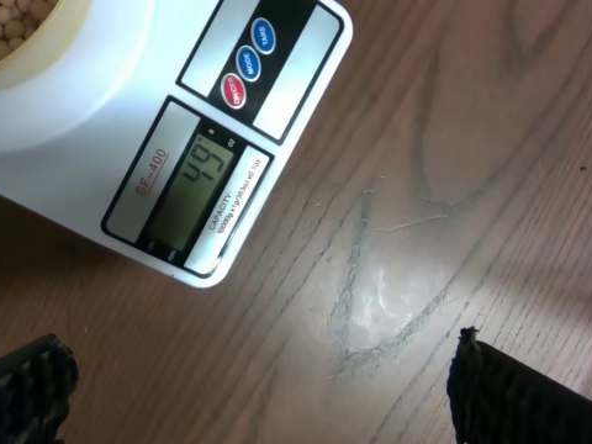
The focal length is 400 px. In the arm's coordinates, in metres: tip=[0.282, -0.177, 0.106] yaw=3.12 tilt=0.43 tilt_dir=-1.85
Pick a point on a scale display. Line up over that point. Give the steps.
Scale display: at (191, 185)
Going straight down, the gripper lands at: (237, 277)
Gap right in the image ≈ -0.022 m
Gap up in the image ≈ 0.047 m
Image right, in the arm's axes = (cos(yaw), sin(yaw)) = (cos(3.12), sin(3.12)) = (-1.000, 0.022)
Image up, in the arm's axes = (-sin(yaw), cos(yaw)) = (-0.022, -1.000)
Move = gap right * image right + gap up * image up = -0.022 * (-1.000, 0.022) + 0.047 * (-0.022, -1.000) = (0.021, -0.047) m
Target = tip + move = (0.282, -0.177) + (0.021, -0.047) = (0.303, -0.224) m
Distance to move = sqrt(0.021^2 + (-0.047)^2) = 0.051 m
Lined up before moving (within 0.02 m)? 0.051 >= 0.02, so no
